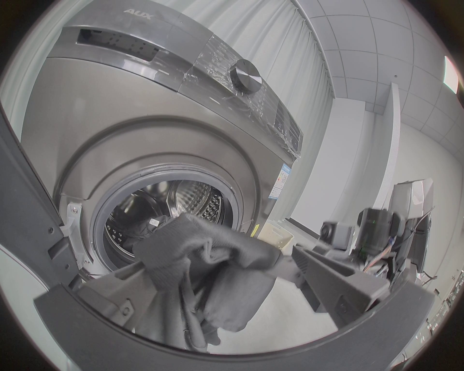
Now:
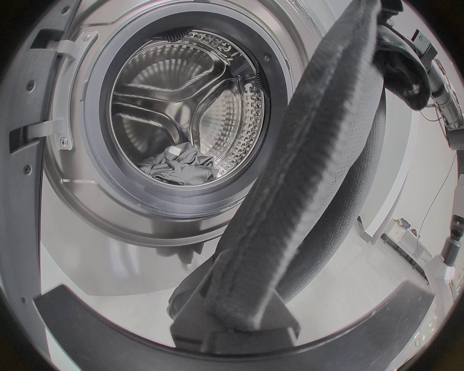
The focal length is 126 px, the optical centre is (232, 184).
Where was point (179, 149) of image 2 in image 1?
[157, 221]
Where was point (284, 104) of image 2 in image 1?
[231, 214]
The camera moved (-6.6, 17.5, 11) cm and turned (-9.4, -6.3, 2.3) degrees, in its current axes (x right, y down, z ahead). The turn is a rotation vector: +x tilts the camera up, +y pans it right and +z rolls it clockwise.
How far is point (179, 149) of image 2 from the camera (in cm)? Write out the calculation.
Match in image 1: (157, 221)
Lens distortion: too large to triangulate
Depth by eye ≈ 34.0 cm
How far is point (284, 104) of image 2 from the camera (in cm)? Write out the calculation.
Match in image 1: (231, 214)
Lens distortion: too large to triangulate
Depth by eye ≈ 20.3 cm
